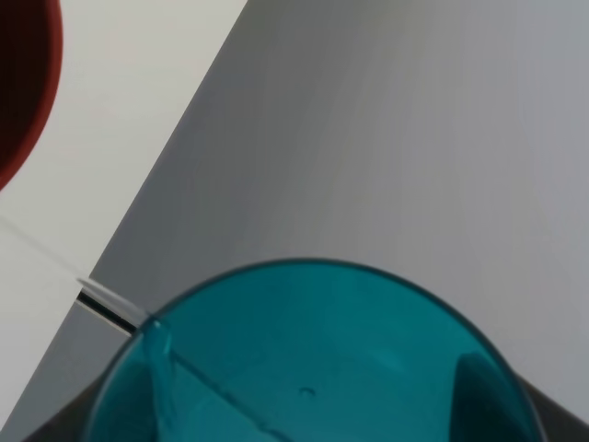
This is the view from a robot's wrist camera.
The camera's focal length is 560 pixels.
viewer distance to the surface at (385, 186) (millimetres): 436
viewer distance to the surface at (23, 52) (millimetres): 133
viewer distance to the surface at (276, 113) (millimetres): 462
